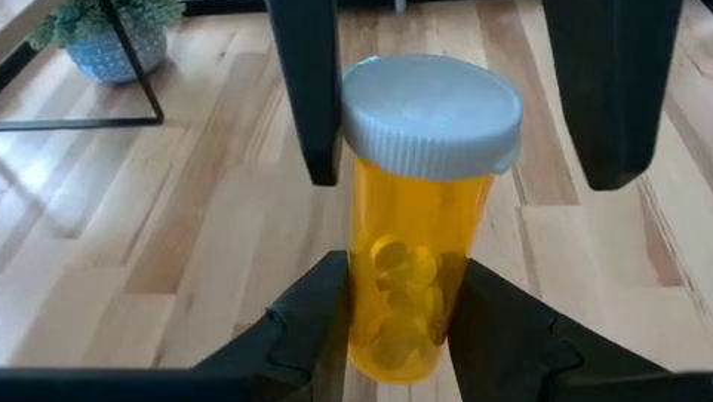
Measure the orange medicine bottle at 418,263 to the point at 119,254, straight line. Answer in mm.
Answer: About 312 millimeters, straight-line.
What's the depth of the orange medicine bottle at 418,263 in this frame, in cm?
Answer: 8.1 centimeters or so.
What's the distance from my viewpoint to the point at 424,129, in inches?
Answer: Its depth is about 2.6 inches.
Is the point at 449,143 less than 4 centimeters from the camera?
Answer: Nope
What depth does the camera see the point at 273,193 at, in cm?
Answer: Somewhere near 36.2 centimeters.
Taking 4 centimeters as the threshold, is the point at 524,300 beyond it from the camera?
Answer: Yep
